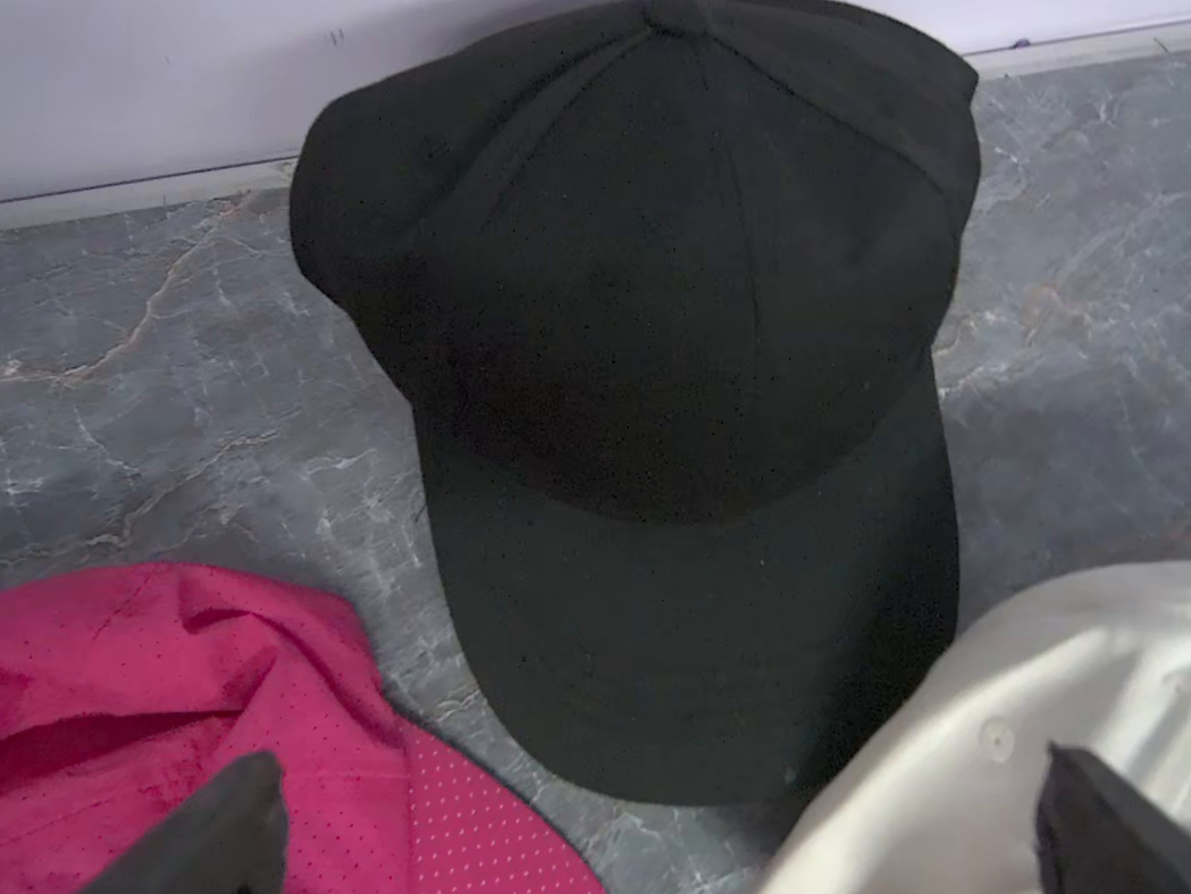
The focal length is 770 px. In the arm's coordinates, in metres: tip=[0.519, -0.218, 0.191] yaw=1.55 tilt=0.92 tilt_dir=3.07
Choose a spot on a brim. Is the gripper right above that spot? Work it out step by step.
Brim: pixel (690, 663)
Spot straight below the gripper: (617, 772)
Gap right in the image: about 0.022 m
Gap up in the image: about 0.028 m
Image right, in the arm's axes = (cos(yaw), sin(yaw)) = (cos(1.55), sin(1.55)) = (0.021, 1.000)
Image up, in the arm's axes = (-sin(yaw), cos(yaw)) = (-1.000, 0.021)
Move = gap right * image right + gap up * image up = 0.022 * (0.021, 1.000) + 0.028 * (-1.000, 0.021) = (-0.028, 0.023) m
Target = tip + move = (0.519, -0.218) + (-0.028, 0.023) = (0.491, -0.195) m
Length of the move = sqrt((-0.028)^2 + 0.023^2) = 0.036 m
Lined up (within 0.02 m)? 0.036 >= 0.02, so no
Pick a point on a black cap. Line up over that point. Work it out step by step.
Black cap: pixel (630, 223)
Spot straight below the gripper: (617, 772)
Gap right in the image: about 0.000 m
Gap up in the image: about 0.113 m
Image right, in the arm's axes = (cos(yaw), sin(yaw)) = (cos(1.55), sin(1.55)) = (0.021, 1.000)
Image up, in the arm's axes = (-sin(yaw), cos(yaw)) = (-1.000, 0.021)
Move = gap right * image right + gap up * image up = 0.000 * (0.021, 1.000) + 0.113 * (-1.000, 0.021) = (-0.113, 0.002) m
Target = tip + move = (0.519, -0.218) + (-0.113, 0.002) = (0.406, -0.216) m
Length of the move = sqrt((-0.113)^2 + 0.002^2) = 0.113 m
Lined up before the move (within 0.02 m)? 0.113 >= 0.02, so no
